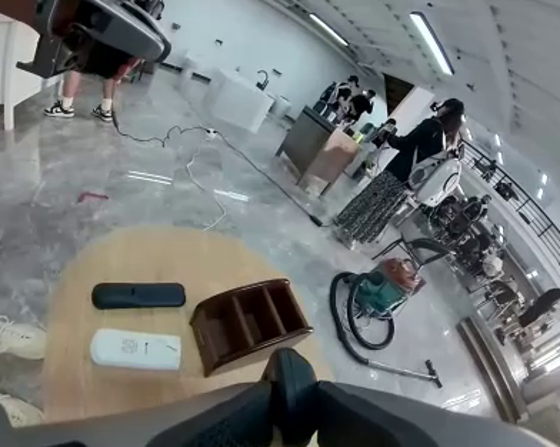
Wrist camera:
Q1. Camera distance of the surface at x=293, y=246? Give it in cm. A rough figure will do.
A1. 154 centimetres

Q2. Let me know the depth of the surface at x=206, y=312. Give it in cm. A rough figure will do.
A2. 30 centimetres

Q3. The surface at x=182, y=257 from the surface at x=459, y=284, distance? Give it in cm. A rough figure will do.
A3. 407 centimetres

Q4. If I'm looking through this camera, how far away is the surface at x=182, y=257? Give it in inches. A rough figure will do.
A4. 17 inches

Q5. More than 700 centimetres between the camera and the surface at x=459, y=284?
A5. nope

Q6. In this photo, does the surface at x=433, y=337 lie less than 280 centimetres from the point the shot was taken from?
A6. yep

